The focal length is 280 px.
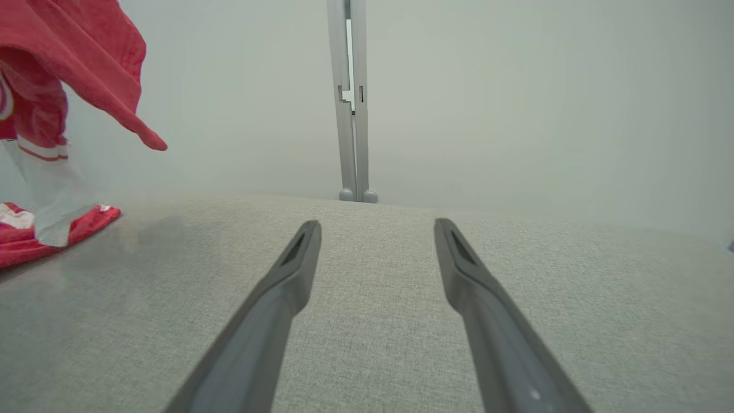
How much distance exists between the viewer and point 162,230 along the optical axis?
0.36 m

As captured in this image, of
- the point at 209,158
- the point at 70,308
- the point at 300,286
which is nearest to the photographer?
the point at 300,286

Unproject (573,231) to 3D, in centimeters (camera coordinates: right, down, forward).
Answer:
(26.7, 3.1, 35.9)

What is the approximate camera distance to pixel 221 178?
2.791ft

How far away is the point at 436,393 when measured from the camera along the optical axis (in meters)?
0.18

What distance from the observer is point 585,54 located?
531 millimetres

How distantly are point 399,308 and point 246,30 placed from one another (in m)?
0.70

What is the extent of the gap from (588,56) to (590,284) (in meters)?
0.50

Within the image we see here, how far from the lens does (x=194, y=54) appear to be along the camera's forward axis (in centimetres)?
68.9

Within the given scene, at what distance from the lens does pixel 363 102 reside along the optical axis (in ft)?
2.18

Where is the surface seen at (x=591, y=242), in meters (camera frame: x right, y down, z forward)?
(0.273, 0.043, 0.336)

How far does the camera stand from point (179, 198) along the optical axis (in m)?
0.46

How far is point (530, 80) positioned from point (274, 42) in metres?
0.56

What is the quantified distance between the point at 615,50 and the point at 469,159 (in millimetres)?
335

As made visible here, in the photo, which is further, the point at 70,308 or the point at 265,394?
the point at 70,308

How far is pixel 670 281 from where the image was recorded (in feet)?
0.89

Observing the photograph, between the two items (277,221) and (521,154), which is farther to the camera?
(521,154)
